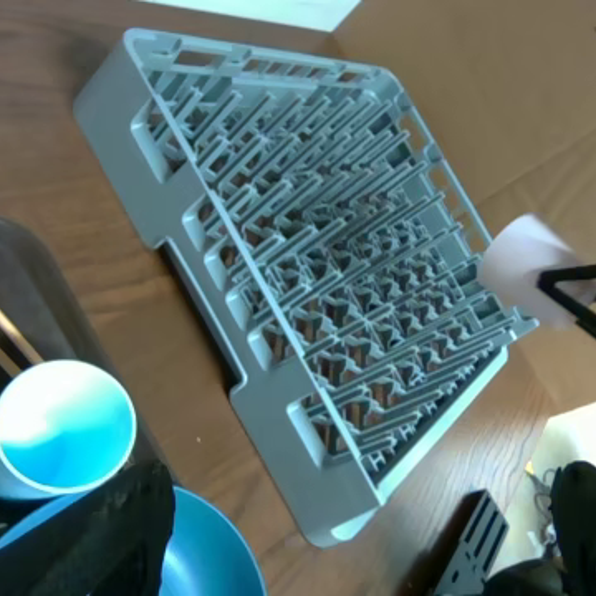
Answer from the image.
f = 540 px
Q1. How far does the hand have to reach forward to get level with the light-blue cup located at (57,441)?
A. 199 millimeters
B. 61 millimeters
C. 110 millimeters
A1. A. 199 millimeters

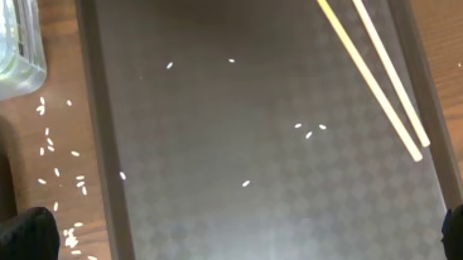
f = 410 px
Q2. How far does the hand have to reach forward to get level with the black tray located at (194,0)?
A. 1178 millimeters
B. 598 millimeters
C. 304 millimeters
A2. C. 304 millimeters

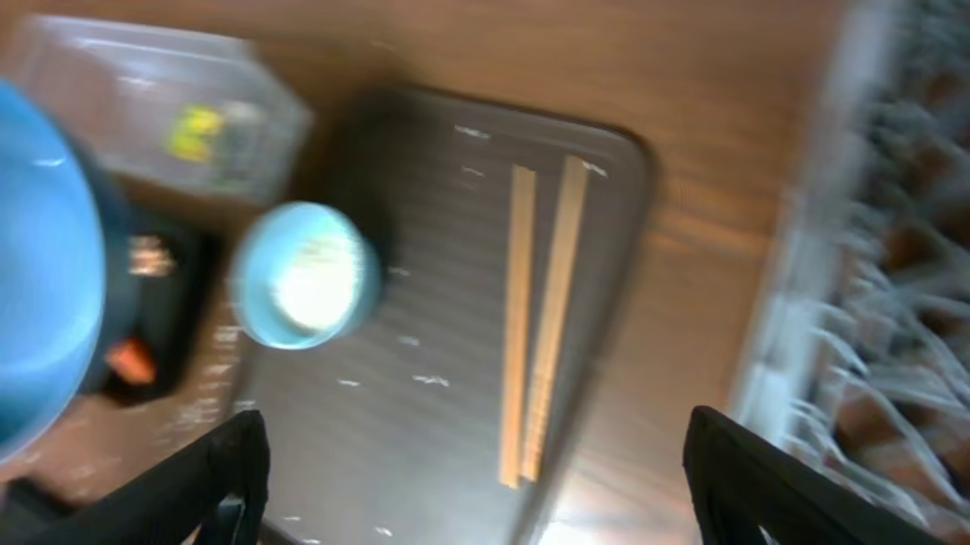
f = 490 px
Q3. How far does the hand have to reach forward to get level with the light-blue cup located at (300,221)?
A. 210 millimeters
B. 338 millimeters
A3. B. 338 millimeters

